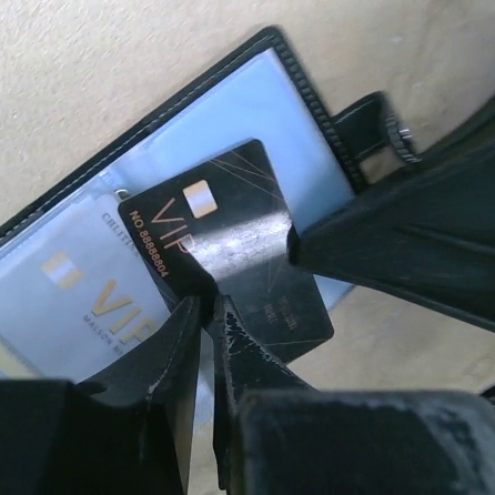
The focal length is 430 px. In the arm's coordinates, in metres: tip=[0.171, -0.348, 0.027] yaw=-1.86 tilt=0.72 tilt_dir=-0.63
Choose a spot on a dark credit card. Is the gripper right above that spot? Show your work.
Dark credit card: at (214, 222)
Spot straight below the gripper: (197, 292)
Gap right in the image ~ 0.003 m
Gap up in the image ~ 0.027 m
Image right, in the arm's axes = (cos(yaw), sin(yaw)) = (cos(-1.86), sin(-1.86)) = (-0.285, -0.958)
Image up, in the arm's axes = (-sin(yaw), cos(yaw)) = (0.958, -0.285)
Move = gap right * image right + gap up * image up = 0.003 * (-0.285, -0.958) + 0.027 * (0.958, -0.285) = (0.025, -0.011) m
New position = tip + move = (0.171, -0.348) + (0.025, -0.011) = (0.196, -0.359) m
Distance to move = sqrt(0.025**2 + (-0.011)**2) = 0.027 m
Lined up (within 0.02 m)? 0.027 >= 0.02, so no
